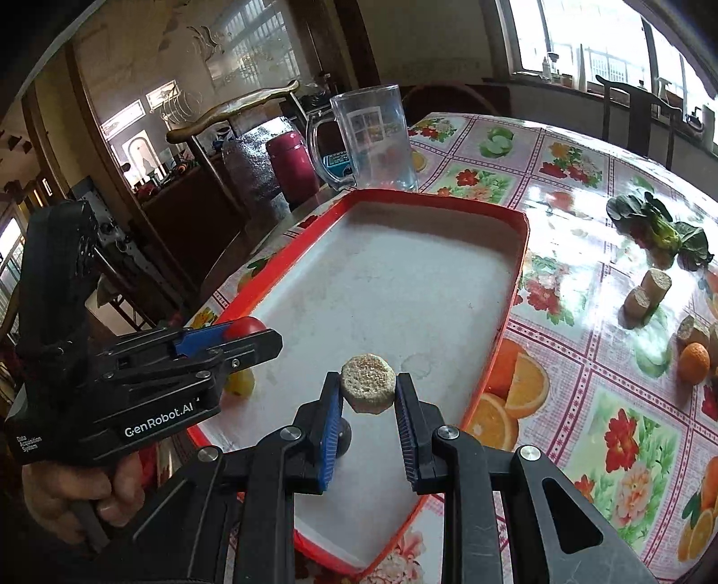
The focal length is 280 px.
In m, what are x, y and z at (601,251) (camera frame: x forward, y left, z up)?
(0.200, -0.238, 0.058)

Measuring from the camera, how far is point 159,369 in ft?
0.32

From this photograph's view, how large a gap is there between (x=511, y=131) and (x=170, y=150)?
4.468 feet

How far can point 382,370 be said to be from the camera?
10.9cm

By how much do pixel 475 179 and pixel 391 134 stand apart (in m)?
0.13

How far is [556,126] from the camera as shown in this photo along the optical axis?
0.93 metres

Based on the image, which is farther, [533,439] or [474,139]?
[474,139]

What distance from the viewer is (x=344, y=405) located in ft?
0.56

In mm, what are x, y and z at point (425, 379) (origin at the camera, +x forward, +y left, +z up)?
(172, -38, -46)

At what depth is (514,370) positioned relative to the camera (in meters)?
0.16

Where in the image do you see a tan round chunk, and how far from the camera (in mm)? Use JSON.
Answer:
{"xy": [369, 382], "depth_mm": 106}

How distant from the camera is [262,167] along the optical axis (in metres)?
0.62

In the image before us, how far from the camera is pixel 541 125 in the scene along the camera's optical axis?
31.8 cm

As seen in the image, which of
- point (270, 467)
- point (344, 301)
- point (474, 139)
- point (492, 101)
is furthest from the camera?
point (492, 101)

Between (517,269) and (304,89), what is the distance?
4.685 feet

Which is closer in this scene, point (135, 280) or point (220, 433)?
point (220, 433)

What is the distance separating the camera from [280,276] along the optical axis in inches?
10.21

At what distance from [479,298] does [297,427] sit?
0.563 ft

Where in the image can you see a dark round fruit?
(344, 440)
